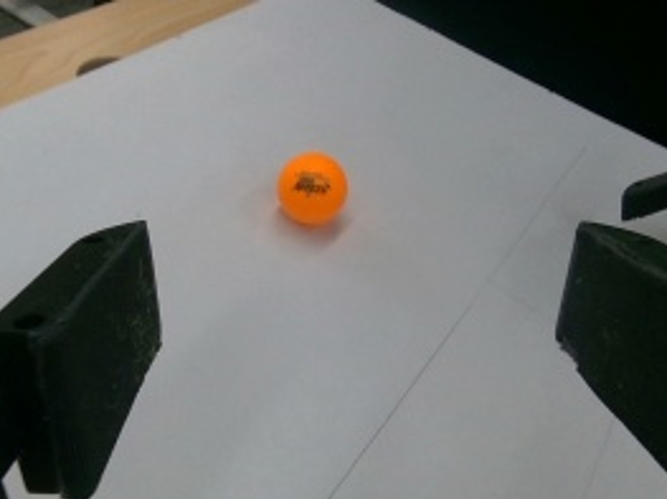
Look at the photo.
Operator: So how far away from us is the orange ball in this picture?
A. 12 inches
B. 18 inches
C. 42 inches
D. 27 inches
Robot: A
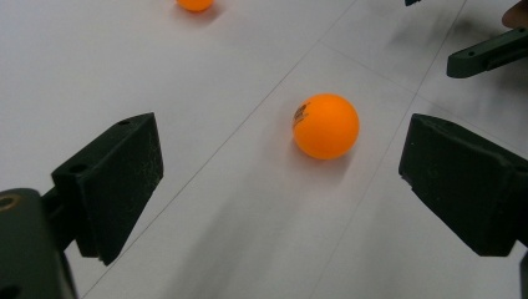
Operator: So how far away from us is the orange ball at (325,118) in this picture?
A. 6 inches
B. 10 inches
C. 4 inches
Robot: A
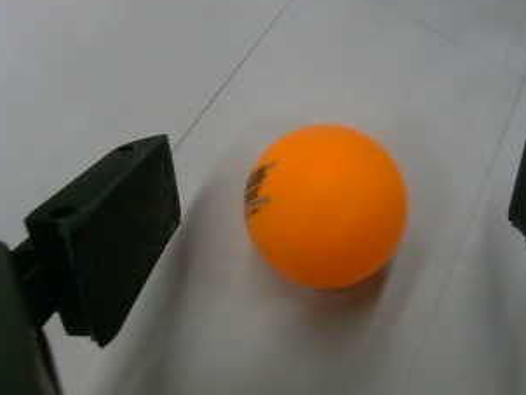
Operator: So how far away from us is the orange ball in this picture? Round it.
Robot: 3 inches
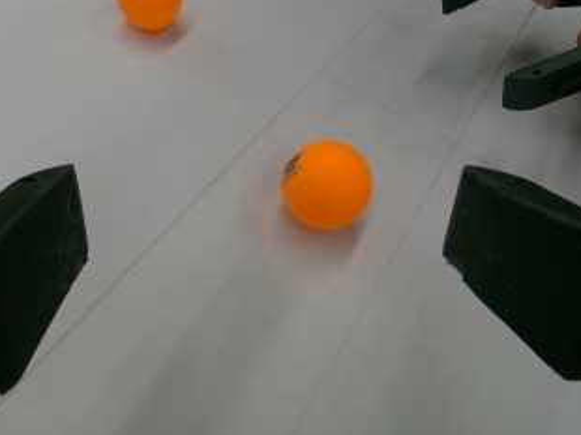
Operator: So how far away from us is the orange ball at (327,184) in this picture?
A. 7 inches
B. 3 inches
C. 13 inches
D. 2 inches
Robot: A
